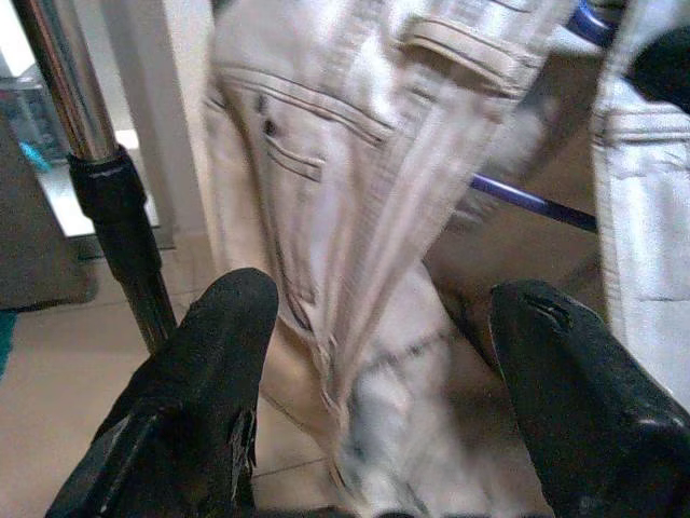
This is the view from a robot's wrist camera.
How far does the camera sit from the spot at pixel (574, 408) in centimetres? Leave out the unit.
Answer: 7.0
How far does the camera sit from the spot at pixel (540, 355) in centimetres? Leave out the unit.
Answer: 8.1
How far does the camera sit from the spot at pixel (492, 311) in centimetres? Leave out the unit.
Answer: 10.2
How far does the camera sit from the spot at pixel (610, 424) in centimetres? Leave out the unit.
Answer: 6.3
